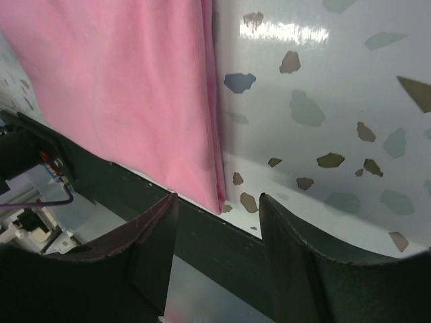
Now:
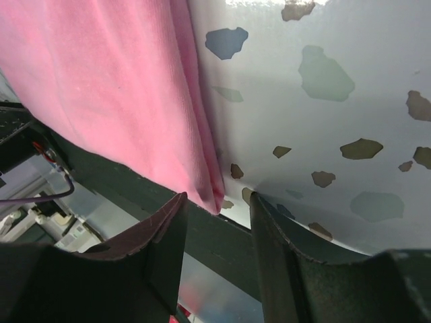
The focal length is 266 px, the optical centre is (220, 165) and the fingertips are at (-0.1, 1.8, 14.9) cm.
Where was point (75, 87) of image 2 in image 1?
[112, 105]
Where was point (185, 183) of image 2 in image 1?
[194, 188]
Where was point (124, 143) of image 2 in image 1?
[143, 152]
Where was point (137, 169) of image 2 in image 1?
[151, 176]
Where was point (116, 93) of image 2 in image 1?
[147, 112]
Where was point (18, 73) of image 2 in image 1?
[49, 89]
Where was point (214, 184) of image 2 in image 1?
[219, 189]
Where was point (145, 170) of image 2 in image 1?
[159, 176]
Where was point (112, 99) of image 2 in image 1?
[141, 116]
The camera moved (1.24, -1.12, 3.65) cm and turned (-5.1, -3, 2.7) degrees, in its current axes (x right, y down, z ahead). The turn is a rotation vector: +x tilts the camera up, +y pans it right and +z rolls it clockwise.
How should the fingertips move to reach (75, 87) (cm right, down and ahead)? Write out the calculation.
Same point in image 1: (112, 105)
Lens distortion: small
Without the rotation = (112, 105) rotated by (5.1, 3, -2.7) degrees = (122, 86)
Disparity in x = 122 − 75 = 47 px
Pixels from centre = 122 − 220 = -98 px
Depth = (focal length × move right − pixels from centre × move ahead) ÷ disparity = (266 × 1.24 − (-98) × 3.65) ÷ 47 = (329.84 − (-357.7)) ÷ 47 = 687.54 ÷ 47 = 14.6 cm
Right of the camera ≈ -8.1 cm
Down from the camera ≈ -4.4 cm
From the fingertips = (right, down, depth) − fingertips = (-8.1, -4.4, 14.6) − (-0.1, 1.8, 14.9) = (-8.0, -6.2, -0.3) cm
If I closed now, would that point be between the fingertips? no
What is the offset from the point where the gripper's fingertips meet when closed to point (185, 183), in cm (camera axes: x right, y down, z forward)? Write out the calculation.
Same point in image 1: (194, 188)
Lens distortion: small
Without the rotation = (194, 188) rotated by (5.1, 3, -2.7) degrees = (209, 165)
Disparity in x = 209 − 185 = 24 px
Pixels from centre = 209 − 220 = -11 px
Depth = (focal length × move right − pixels from centre × move ahead) ÷ disparity = (266 × 1.24 − (-11) × 3.65) ÷ 24 = (329.84 − (-40.15)) ÷ 24 = 369.99 ÷ 24 = 15.4 cm
Right of the camera = (x − centre x) × depth ÷ focal length = (185 − 220) × 15.4 ÷ 266 = -2.0 cm
Down from the camera = (y − centre y) × depth ÷ focal length = (183 − 165) × 15.4 ÷ 266 = 1.0 cm
From the fingertips = (right, down, depth) − fingertips = (-2.0, 1.0, 15.4) − (-0.1, 1.8, 14.9) = (-1.9, -0.8, 0.5) cm
If I closed now, would that point be between the fingertips? maybe
